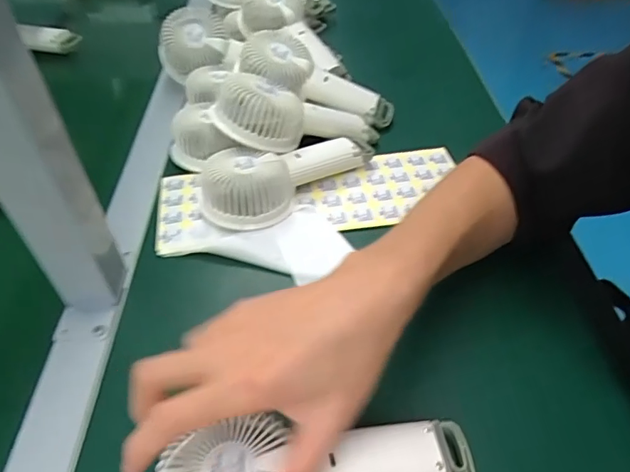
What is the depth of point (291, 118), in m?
0.47
